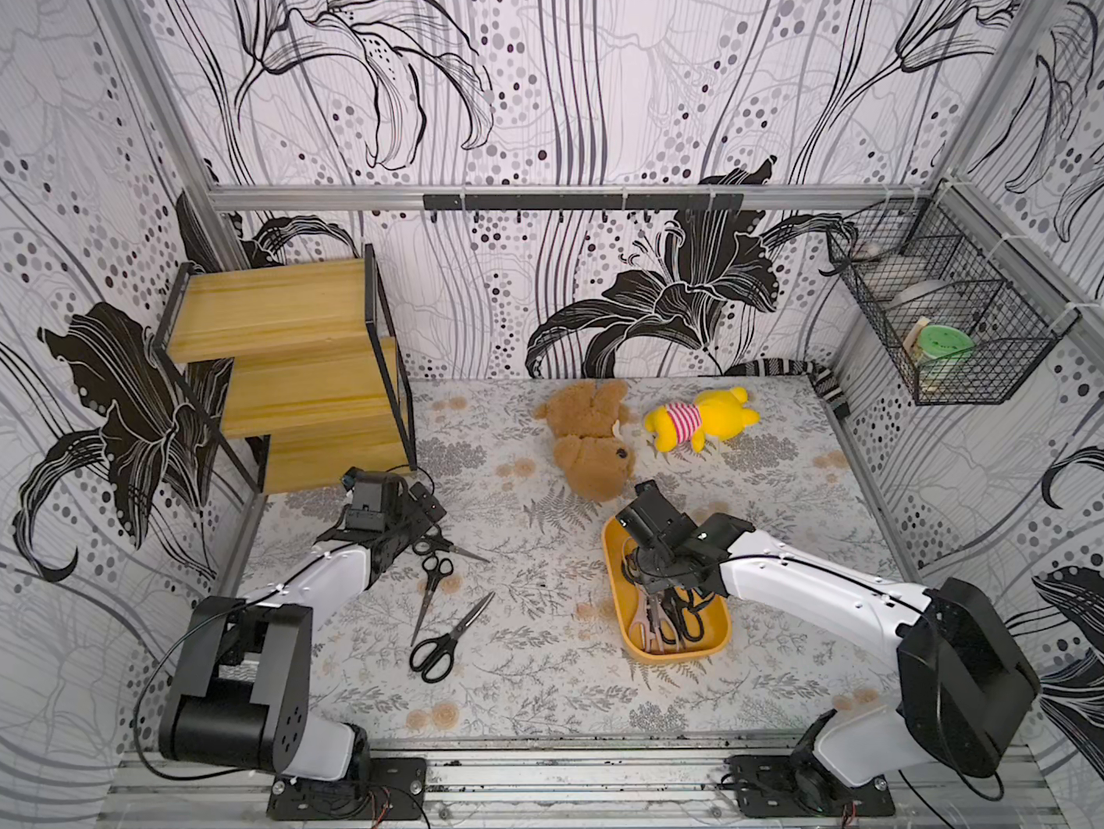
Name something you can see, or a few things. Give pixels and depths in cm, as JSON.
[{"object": "wooden shelf black frame", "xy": [316, 395], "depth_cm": 98.8}, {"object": "yellow plush toy", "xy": [668, 426], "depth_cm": 107.3}]
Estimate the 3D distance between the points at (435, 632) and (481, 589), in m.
0.10
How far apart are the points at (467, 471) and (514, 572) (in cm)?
22.8
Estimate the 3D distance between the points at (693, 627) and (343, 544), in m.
0.56
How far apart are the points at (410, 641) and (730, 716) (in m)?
0.48
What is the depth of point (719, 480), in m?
1.07
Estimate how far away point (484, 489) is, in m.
1.07
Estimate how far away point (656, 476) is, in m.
1.08
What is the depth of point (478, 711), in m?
0.82
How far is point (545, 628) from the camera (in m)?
0.89
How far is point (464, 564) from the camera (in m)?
0.96
